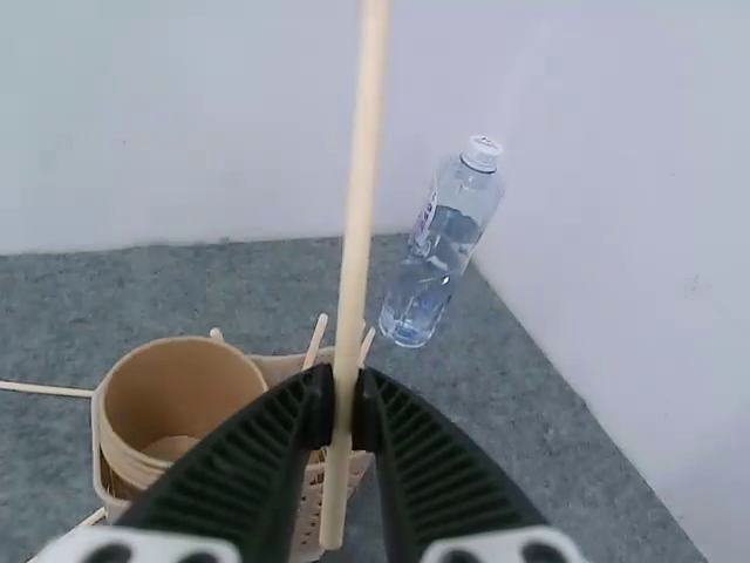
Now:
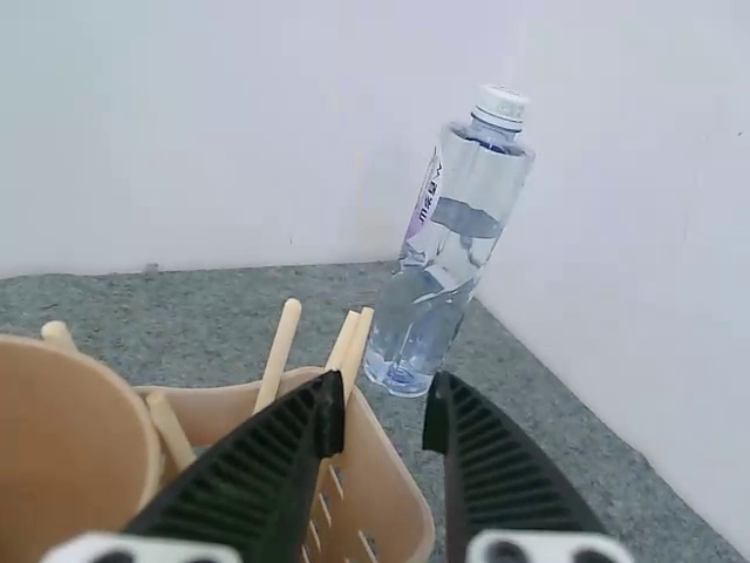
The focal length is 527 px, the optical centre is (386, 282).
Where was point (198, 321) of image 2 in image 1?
[259, 284]
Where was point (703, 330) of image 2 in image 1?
[634, 311]
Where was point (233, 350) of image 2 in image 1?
[284, 306]
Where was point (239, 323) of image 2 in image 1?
[288, 286]
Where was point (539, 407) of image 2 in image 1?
[508, 359]
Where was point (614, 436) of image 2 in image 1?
[563, 384]
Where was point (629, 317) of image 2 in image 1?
[585, 295]
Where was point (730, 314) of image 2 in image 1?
[653, 302]
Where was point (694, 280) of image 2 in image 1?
[631, 273]
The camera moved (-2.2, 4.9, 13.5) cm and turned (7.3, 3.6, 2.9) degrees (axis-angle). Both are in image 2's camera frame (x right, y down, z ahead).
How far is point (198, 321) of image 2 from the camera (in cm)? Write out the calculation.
Same point in image 1: (259, 284)
Lens distortion: small
Corrected for the turn = (259, 284) rotated by (-7.3, -3.6, -2.9) degrees = (224, 360)
Disparity in y = 360 - 321 = 39 px
Pixels from centre = 360 - 282 = 78 px
Depth = (focal length * move down - pixels from centre * move ahead) / disparity = (527 * 4.9 - 78 * 13.5) / 39 = (2582.3 - 1053) / 39 = 1529.3 / 39 = 39.2 cm
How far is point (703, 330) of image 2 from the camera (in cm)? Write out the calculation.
Same point in image 1: (634, 311)
Lens distortion: small
Corrected for the turn = (634, 311) rotated by (-7.3, -3.6, -2.9) degrees = (600, 366)
Disparity in x = 600 - 703 = -103 px
Pixels from centre = 600 - 386 = 214 px
Depth = (focal length * move right - pixels from centre * move ahead) / disparity = (527 * (-2.2) - 214 * 13.5) / (-103) = (-1159.4 - 2889) / (-103) = -4048.4 / (-103) = 39.3 cm
